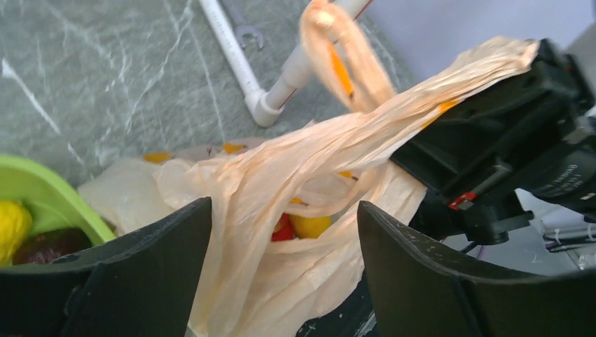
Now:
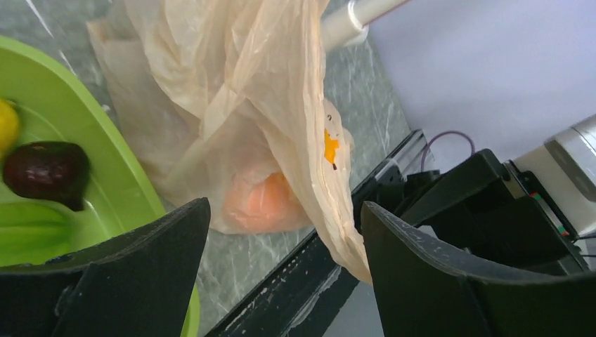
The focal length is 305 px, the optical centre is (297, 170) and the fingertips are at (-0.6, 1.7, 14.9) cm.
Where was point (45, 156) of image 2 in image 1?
[44, 245]
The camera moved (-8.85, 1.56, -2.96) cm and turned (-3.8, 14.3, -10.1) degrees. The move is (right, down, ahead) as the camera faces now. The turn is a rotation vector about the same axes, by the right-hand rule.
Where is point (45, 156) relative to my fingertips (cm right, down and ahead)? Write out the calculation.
Match in image 1: (44, 245)
Lens distortion: small
Corrected for the turn = (44, 245) rotated by (3.8, -14.3, 10.1) degrees = (-129, 177)
Disparity in x = -129 - 45 = -174 px
Pixels from centre = -129 - 297 = -426 px
Depth = (focal length * move right - pixels from centre * move ahead) / disparity = (305 * (-8.85) - (-426) * (-2.96)) / (-174) = (-2699.25 - 1260.96) / (-174) = -3960.21 / (-174) = 22.8 cm
Right of the camera ≈ -19.2 cm
Down from the camera ≈ -1.1 cm
Offset = (right, down, depth) - fingertips = (-19.2, -1.1, 22.8) - (-0.6, 1.7, 14.9) = (-18.6, -2.8, 7.9) cm
Between the fingers? no
